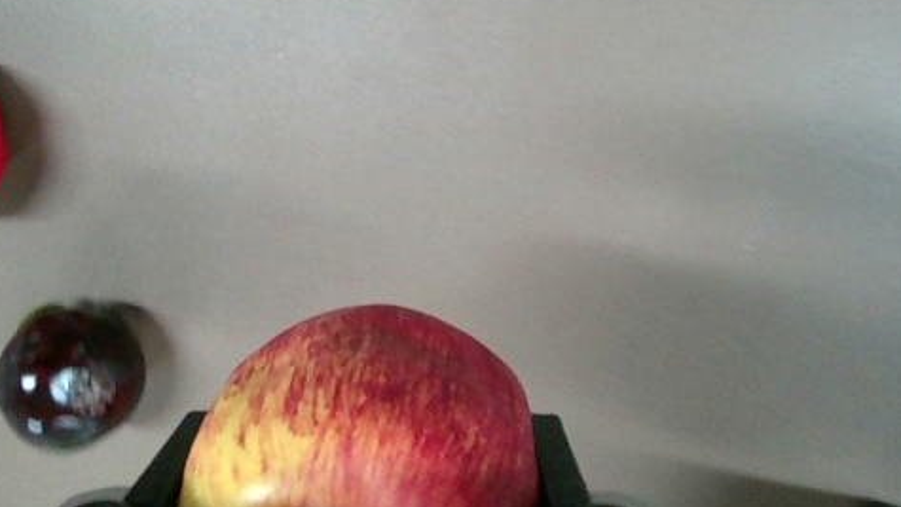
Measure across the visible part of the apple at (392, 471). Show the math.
Physical span: about 6.0 cm
Edges: (184, 471), (535, 471)
Span in pixels = 535 - 184 = 351 px
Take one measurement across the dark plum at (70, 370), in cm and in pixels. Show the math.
Physical span: about 6.0 cm
Edges: (70, 306), (70, 449)
Span in pixels = 449 - 306 = 143 px
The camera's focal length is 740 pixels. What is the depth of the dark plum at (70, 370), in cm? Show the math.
Distance from the camera = focal length * physical span / span in pixels = 740 * 6.0 / 143 = 31.0 cm
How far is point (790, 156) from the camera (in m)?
0.288
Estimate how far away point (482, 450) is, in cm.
12.0
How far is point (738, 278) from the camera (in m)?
0.298
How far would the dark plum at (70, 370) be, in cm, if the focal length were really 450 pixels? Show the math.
Distance from the camera = focal length * physical span / span in pixels = 450 * 6.0 / 143 = 18.9 cm
